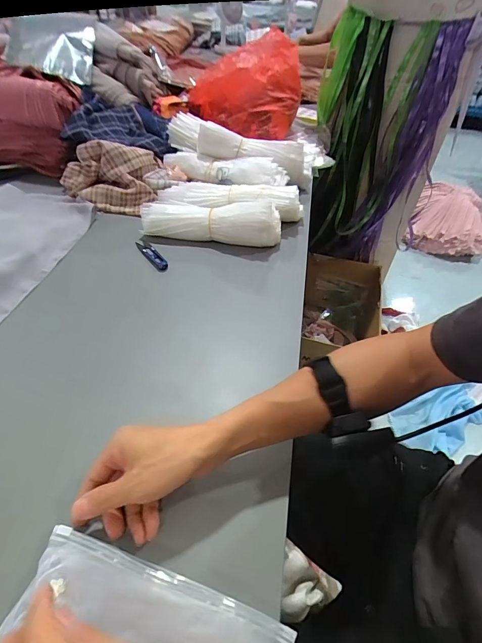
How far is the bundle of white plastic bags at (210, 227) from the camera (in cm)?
64.2
